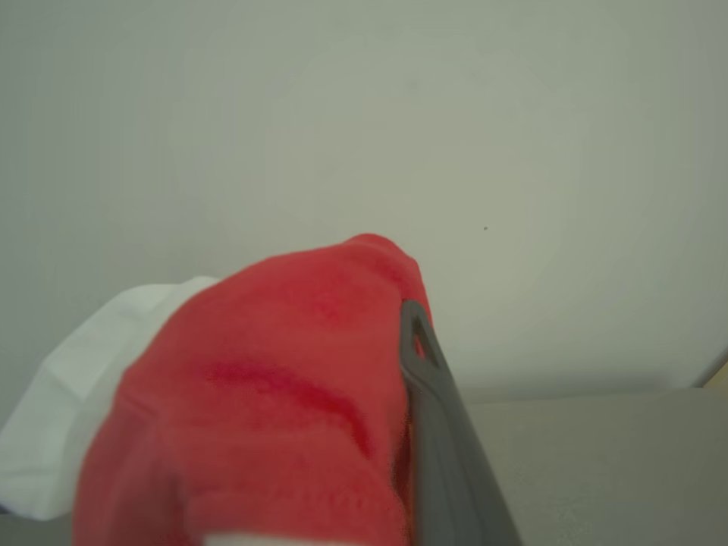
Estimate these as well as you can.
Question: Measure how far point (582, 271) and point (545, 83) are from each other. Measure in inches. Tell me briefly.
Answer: As the crow flies, point (582, 271) to point (545, 83) is 9.5 inches.

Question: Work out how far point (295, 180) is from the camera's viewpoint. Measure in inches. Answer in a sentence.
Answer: From the look of it, point (295, 180) is 13.9 inches from the camera.

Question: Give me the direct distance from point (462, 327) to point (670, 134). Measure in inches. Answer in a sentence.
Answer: Measured point to point, point (462, 327) and point (670, 134) are 12.7 inches apart.

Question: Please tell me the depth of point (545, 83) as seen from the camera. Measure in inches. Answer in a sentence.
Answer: Relative to the camera, point (545, 83) sits at a depth of 13.0 inches.

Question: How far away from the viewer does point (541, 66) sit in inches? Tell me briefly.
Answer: Along the camera's viewing axis, point (541, 66) is 12.8 inches out.

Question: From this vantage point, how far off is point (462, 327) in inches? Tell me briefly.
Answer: The camera is separated from point (462, 327) by 18.6 inches.

